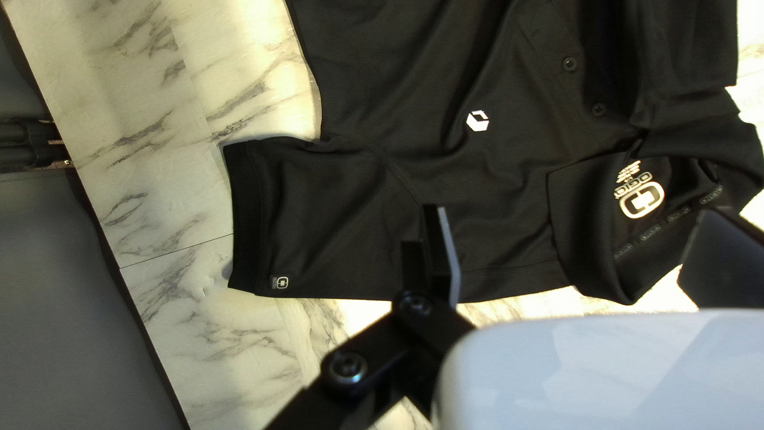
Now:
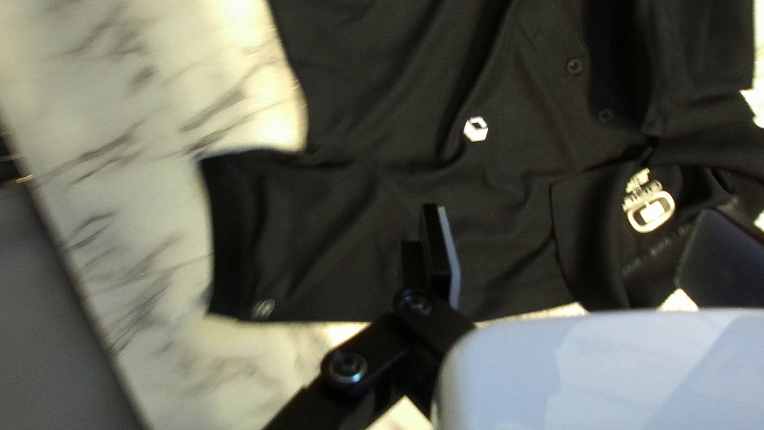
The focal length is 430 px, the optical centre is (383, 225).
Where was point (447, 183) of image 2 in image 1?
[450, 170]
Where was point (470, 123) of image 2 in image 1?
[472, 115]
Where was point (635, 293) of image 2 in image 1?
[626, 276]
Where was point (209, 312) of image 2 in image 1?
[229, 287]
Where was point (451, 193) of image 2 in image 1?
[454, 179]
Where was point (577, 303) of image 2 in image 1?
[572, 286]
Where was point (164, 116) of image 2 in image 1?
[193, 106]
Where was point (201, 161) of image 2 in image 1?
[225, 147]
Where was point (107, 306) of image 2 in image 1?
[138, 278]
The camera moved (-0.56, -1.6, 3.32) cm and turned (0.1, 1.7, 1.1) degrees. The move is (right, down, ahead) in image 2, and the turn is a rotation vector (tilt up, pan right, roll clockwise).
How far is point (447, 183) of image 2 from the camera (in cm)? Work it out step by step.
Match in image 1: (450, 170)
Lens distortion: small
Corrected for the turn = (450, 170) rotated by (-0.1, -1.7, -1.1) degrees = (436, 170)
Disparity in y = 170 − 183 = -13 px
Pixels from centre = 170 − 225 = -55 px
Depth = (focal length × move down − pixels from centre × move ahead) / disparity = (430 × (-1.6) − (-55) × 3.32) / (-13) = (-688 − (-182.6)) / (-13) = -505.4 / (-13) = 38.9 cm
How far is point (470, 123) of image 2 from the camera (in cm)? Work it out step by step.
Match in image 1: (472, 115)
Lens distortion: small
Corrected for the turn = (472, 115) rotated by (-0.1, -1.7, -1.1) degrees = (457, 115)
Disparity in x = 457 − 470 = -13 px
Pixels from centre = 457 − 383 = 74 px
Depth = (focal length × move right − pixels from centre × move ahead) / disparity = (430 × (-0.56) − 74 × 3.32) / (-13) = (-240.8 − 245.68) / (-13) = -486.48 / (-13) = 37.4 cm
